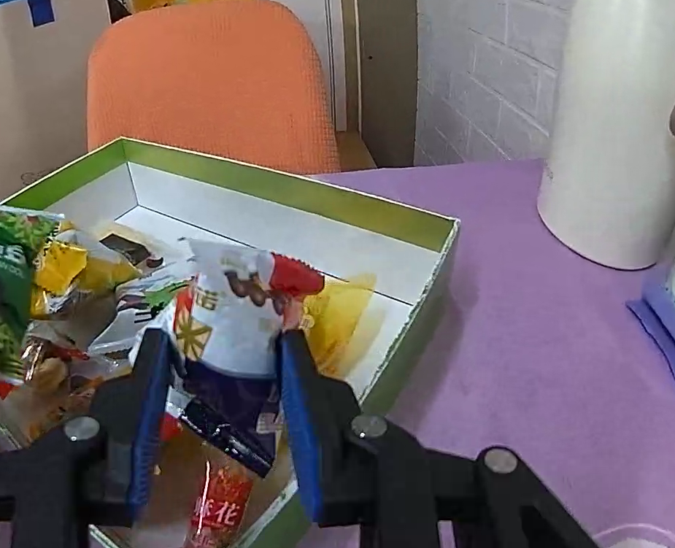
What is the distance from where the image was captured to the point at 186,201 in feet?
1.072

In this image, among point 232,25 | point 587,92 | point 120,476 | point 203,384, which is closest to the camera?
point 120,476

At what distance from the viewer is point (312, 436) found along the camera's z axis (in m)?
0.080

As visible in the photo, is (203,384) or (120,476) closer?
(120,476)

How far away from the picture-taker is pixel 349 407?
0.091 m

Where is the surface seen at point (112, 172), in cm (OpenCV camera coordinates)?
(-18.2, -8.3, 32.7)

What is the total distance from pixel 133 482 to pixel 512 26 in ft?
2.107

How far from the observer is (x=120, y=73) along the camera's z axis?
1.768ft

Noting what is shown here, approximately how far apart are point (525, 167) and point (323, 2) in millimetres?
648

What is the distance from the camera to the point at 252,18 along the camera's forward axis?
1.825ft

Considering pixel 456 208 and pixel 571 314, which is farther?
pixel 456 208

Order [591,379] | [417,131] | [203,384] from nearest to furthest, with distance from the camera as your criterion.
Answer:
[203,384]
[591,379]
[417,131]

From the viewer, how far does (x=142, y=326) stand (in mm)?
192

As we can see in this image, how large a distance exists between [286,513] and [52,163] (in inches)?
30.95

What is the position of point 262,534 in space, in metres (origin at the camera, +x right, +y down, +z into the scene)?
(-0.017, 0.075, 0.112)

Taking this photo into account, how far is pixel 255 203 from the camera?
291mm

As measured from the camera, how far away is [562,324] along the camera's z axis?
0.262 metres

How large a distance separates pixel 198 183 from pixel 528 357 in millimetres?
250

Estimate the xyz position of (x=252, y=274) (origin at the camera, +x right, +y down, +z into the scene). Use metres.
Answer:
(-0.022, 0.000, 0.114)

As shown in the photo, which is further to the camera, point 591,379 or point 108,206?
point 108,206

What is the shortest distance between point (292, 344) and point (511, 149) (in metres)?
0.592

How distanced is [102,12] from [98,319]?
0.624 metres

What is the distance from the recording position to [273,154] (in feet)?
2.020
